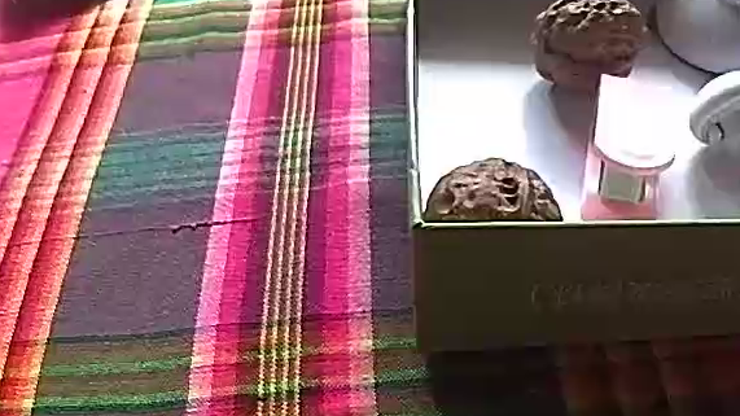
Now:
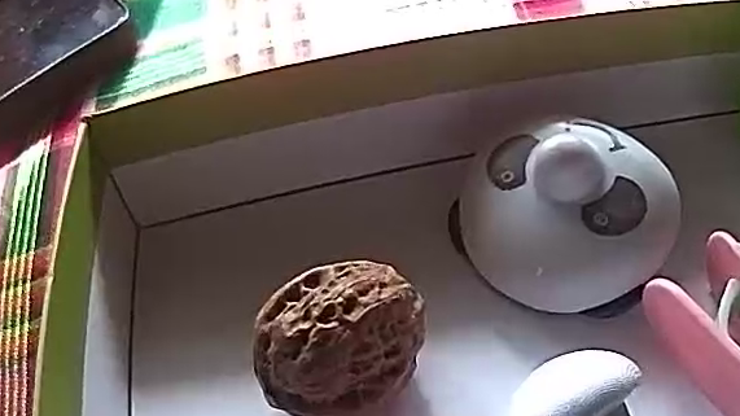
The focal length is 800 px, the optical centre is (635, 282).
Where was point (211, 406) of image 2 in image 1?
[482, 72]
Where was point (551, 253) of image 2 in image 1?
[719, 34]
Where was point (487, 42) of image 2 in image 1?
out of view
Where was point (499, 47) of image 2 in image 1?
out of view
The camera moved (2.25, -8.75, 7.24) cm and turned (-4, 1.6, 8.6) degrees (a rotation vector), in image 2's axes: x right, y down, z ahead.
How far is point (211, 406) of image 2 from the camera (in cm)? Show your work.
Same point in image 1: (482, 72)
Lens distortion: too large to triangulate
Depth by eye: about 13.6 cm
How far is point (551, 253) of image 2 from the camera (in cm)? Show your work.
Same point in image 1: (719, 34)
Lens distortion: too large to triangulate
Depth by eye: about 15.1 cm
